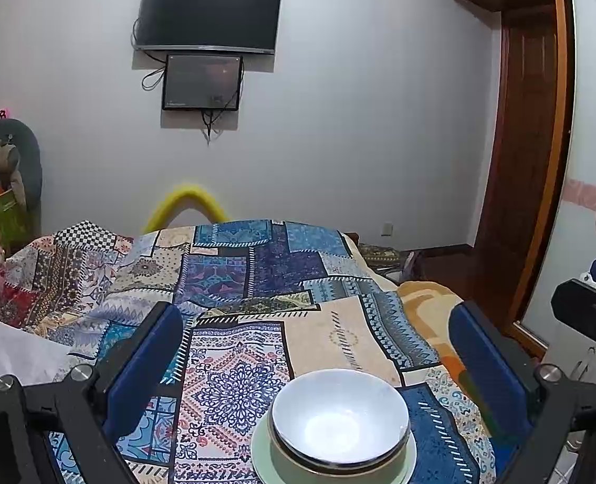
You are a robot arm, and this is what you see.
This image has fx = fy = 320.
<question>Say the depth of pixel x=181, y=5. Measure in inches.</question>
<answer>48.0 in</answer>
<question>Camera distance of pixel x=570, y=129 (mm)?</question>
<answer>976 mm</answer>
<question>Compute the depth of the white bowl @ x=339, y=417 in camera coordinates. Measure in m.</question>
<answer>0.350 m</answer>
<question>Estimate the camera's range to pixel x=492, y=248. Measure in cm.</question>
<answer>216.0 cm</answer>
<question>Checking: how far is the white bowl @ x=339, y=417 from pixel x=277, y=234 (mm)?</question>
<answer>747 mm</answer>
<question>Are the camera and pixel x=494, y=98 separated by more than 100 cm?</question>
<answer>Yes</answer>
